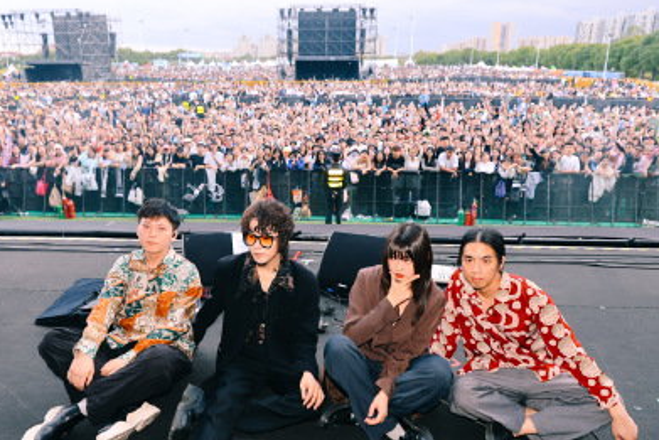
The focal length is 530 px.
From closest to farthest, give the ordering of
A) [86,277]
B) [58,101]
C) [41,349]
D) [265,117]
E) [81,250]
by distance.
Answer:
[41,349]
[86,277]
[81,250]
[265,117]
[58,101]

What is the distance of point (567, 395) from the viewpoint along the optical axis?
3326mm

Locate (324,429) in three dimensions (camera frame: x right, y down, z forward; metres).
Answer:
(-0.04, 1.47, 3.63)

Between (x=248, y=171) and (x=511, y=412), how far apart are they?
26.4 feet

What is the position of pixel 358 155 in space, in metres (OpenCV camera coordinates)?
(0.56, -1.30, 11.04)

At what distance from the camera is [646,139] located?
13507 millimetres

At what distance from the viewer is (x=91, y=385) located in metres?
3.15

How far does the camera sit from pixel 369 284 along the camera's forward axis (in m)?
3.59

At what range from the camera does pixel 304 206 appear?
10.7m

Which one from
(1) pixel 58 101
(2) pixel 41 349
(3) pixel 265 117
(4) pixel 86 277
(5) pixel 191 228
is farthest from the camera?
(1) pixel 58 101

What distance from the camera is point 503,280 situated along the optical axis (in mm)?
3299

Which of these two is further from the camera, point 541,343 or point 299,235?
point 299,235

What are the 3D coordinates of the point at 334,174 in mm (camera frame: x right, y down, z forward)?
(70, -821, 9782)

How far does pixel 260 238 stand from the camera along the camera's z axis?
3223mm

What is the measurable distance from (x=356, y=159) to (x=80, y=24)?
5914 cm

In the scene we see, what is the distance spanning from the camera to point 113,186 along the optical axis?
1067cm

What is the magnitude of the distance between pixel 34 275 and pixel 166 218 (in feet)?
13.5

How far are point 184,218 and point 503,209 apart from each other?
6.30 m

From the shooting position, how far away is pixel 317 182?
1078cm

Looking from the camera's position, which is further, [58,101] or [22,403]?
[58,101]

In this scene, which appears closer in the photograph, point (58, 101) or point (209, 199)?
point (209, 199)

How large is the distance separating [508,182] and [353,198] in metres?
3.01

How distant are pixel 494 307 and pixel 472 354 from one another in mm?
470
